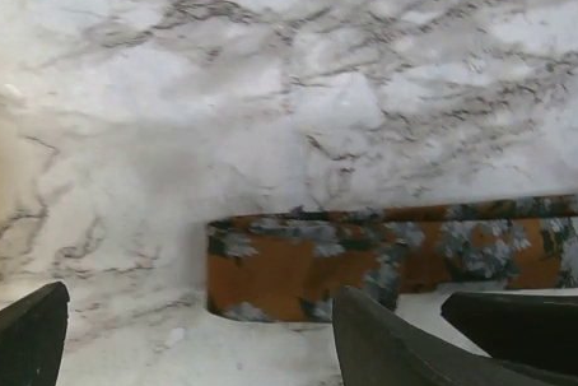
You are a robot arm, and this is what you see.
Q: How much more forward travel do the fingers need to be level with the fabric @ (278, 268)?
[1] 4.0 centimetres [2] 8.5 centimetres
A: 1
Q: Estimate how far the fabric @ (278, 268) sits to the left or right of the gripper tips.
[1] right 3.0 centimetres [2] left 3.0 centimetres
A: 1
